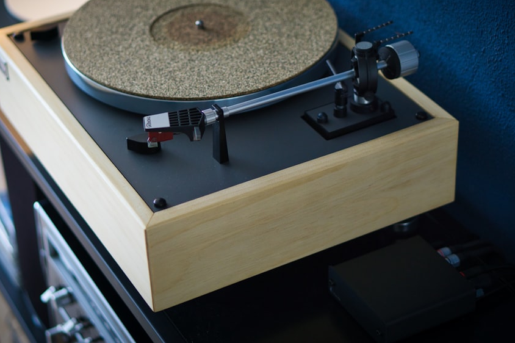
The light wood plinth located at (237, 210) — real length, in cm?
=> 40.3 centimeters
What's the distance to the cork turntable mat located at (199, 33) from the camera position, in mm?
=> 1292 millimeters
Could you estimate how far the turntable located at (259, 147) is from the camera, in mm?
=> 1156 millimeters
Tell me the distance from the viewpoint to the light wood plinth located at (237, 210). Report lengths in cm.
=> 108.8 centimeters
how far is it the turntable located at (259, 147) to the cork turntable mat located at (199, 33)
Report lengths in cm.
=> 19.8 centimeters
